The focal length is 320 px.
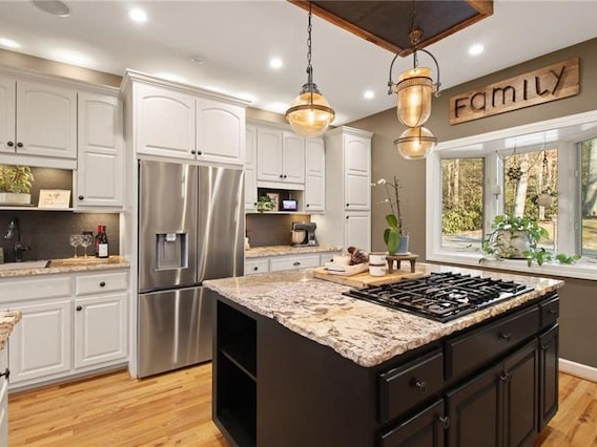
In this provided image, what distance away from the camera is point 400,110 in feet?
6.01

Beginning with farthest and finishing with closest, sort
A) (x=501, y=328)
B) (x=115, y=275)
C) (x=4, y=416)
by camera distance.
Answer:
1. (x=115, y=275)
2. (x=501, y=328)
3. (x=4, y=416)

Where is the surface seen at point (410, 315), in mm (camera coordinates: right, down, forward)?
(453, 373, 1322)

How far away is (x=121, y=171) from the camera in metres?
2.93

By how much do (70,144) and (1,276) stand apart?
1171 millimetres

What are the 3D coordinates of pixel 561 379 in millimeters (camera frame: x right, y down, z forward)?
(2216, 1315, 2779)

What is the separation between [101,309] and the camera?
265cm

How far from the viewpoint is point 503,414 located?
155 cm

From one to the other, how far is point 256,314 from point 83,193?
220cm

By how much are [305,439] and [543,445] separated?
1.68 meters

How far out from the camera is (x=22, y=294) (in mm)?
2318

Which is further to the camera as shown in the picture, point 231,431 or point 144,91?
point 144,91

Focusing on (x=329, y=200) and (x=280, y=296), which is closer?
(x=280, y=296)

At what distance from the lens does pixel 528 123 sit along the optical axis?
3066mm

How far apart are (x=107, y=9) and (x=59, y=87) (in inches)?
35.3

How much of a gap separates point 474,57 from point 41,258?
431 centimetres

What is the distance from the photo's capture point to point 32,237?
9.22ft

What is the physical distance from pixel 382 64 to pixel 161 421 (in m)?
3.45

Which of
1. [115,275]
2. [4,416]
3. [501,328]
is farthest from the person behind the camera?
[115,275]

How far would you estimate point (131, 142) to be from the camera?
2709 millimetres

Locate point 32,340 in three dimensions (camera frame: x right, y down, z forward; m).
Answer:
(-2.01, 0.88, 2.38)

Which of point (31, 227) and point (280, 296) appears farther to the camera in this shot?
point (31, 227)

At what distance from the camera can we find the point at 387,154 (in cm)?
437
